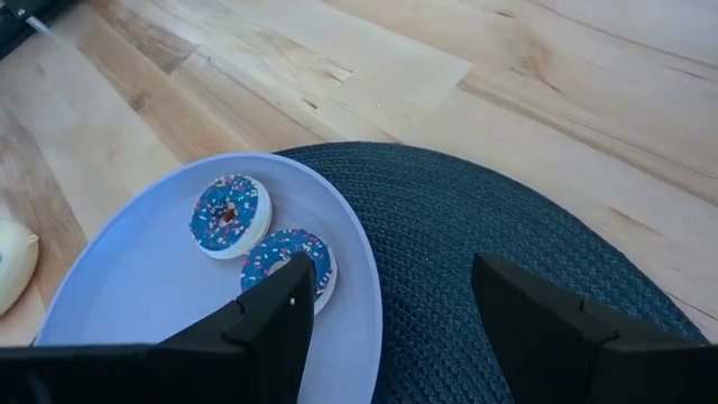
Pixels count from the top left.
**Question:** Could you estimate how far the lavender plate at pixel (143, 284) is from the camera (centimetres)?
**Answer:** Around 21.8 centimetres.

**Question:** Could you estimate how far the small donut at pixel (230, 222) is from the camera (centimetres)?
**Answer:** Around 19.8 centimetres.

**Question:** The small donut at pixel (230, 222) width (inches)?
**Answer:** I'd put it at 1.8 inches.

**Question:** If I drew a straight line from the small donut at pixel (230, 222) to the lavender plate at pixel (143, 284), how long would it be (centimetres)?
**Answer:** It's about 7.4 centimetres.

